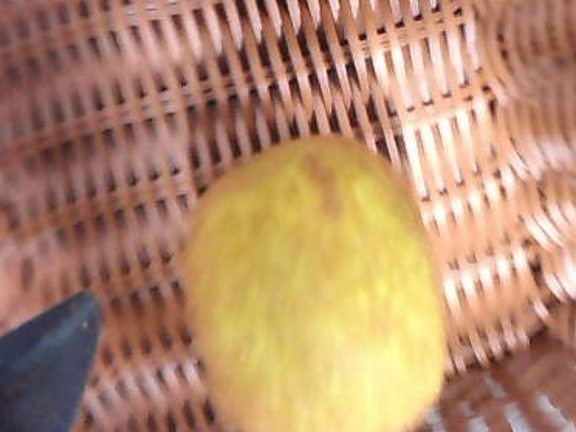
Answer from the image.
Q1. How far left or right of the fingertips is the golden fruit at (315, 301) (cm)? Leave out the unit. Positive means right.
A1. -1.0

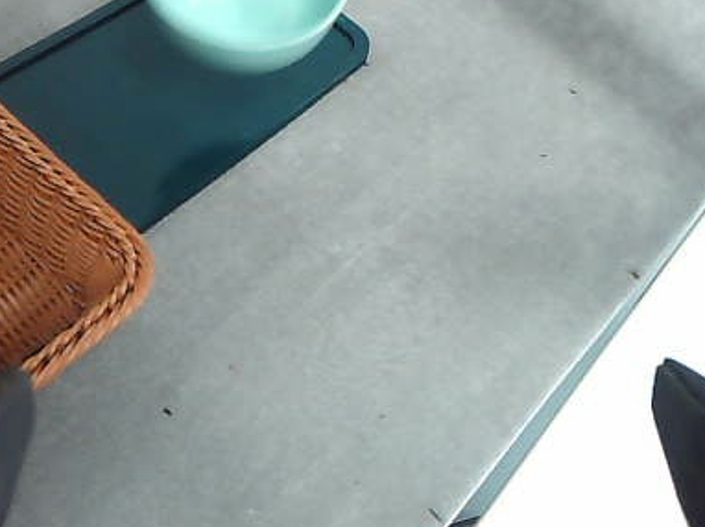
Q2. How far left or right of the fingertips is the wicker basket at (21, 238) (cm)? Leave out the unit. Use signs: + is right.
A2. -19.4

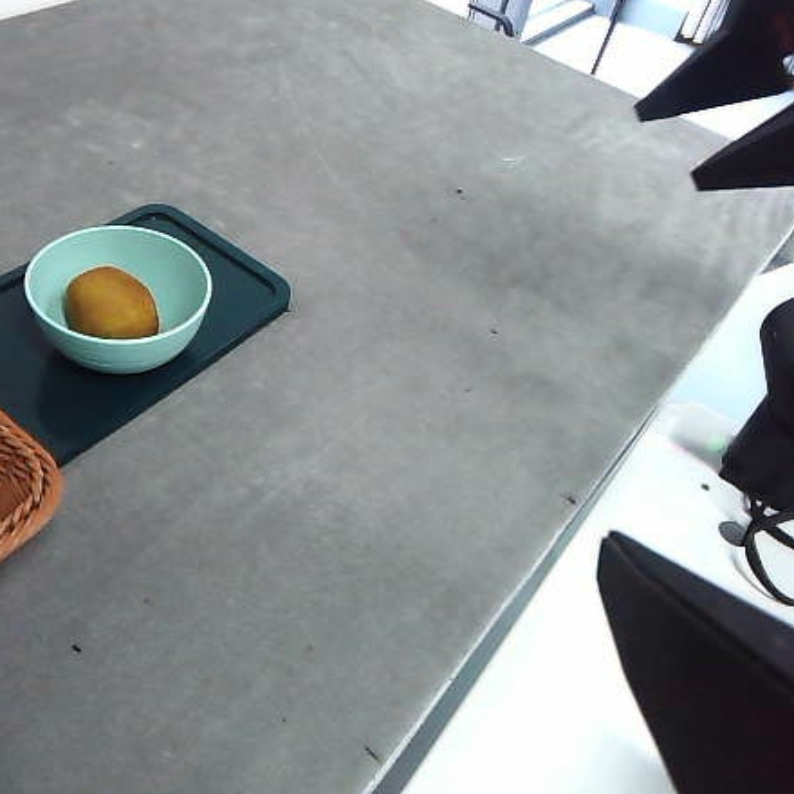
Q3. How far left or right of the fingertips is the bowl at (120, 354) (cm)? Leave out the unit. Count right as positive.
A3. -11.4

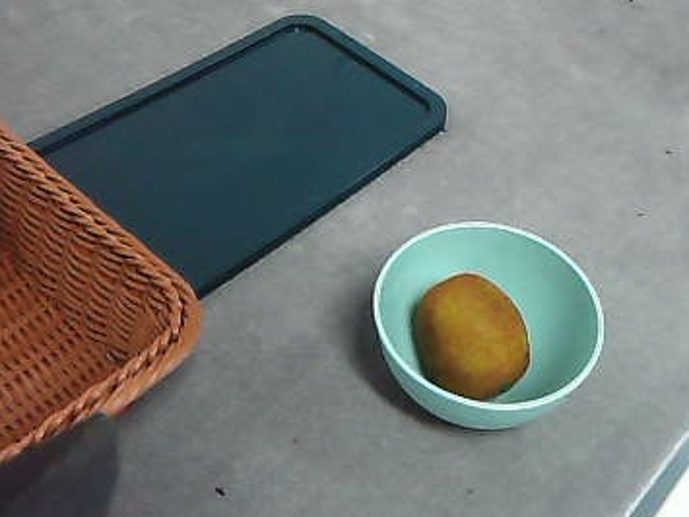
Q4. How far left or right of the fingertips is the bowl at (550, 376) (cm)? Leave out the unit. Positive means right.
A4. 5.3

